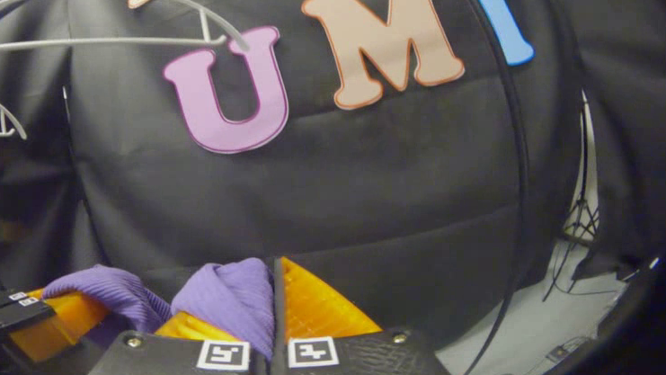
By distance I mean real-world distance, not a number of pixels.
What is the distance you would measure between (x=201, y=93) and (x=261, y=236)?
40.8 centimetres

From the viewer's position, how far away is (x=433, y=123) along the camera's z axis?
62.6 centimetres

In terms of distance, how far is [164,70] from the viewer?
0.553 meters

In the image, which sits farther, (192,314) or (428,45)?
(428,45)

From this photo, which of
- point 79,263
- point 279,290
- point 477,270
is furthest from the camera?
point 477,270

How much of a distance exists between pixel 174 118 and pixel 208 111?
0.284ft

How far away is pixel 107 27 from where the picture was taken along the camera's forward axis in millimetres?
494

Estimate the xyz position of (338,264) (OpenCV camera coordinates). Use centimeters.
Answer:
(2.0, 21.0, 67.1)

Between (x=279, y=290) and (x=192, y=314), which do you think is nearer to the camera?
(x=192, y=314)

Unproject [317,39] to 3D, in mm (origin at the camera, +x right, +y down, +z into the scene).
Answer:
(-19, -367, 557)

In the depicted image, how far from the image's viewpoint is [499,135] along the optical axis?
64.4cm

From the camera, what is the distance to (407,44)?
1.873 ft

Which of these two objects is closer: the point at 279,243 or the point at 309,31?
the point at 309,31

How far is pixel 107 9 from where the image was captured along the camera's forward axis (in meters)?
0.480

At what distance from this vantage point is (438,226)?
672mm

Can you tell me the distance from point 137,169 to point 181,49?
1.186ft

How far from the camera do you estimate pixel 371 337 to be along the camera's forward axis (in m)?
0.081

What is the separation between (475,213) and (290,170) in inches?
19.00

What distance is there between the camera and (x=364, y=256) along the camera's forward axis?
0.672 metres

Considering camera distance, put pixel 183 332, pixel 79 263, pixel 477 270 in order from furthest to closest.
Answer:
pixel 477 270
pixel 79 263
pixel 183 332

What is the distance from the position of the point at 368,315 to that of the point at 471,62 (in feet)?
2.514

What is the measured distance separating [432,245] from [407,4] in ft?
2.158

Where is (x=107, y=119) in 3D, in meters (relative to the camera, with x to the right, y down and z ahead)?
(-0.564, -0.179, 0.542)
